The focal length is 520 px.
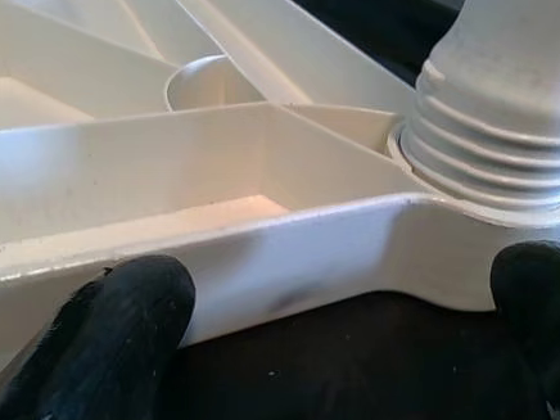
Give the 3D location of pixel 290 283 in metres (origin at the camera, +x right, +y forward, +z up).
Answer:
(0.002, 0.114, -0.016)

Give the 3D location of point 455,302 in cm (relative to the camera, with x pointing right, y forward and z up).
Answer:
(4.4, 12.8, -2.3)

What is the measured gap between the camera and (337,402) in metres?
0.112

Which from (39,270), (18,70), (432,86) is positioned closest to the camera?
(39,270)

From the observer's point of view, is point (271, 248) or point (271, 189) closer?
point (271, 248)

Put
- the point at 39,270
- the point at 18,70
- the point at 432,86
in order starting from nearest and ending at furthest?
the point at 39,270, the point at 432,86, the point at 18,70

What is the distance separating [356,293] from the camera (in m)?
0.128

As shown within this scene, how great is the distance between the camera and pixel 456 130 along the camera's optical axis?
0.395 feet

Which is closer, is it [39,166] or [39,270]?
[39,270]

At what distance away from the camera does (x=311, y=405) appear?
11.0 cm

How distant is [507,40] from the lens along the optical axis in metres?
0.109

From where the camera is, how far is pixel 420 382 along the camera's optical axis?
117 millimetres

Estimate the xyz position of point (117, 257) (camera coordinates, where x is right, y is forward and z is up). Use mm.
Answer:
(-29, 93, -8)

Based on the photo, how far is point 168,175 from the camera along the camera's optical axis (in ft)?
0.471

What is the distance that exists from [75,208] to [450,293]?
0.097 meters

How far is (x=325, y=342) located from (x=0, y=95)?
0.481 ft

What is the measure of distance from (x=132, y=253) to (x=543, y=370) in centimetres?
7.4

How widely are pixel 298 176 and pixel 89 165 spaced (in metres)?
0.056

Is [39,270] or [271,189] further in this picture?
[271,189]

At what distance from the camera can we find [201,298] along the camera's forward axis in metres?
0.106

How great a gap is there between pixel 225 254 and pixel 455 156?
0.060 meters

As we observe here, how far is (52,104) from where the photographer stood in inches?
7.46

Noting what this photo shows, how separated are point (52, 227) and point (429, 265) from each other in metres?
0.095
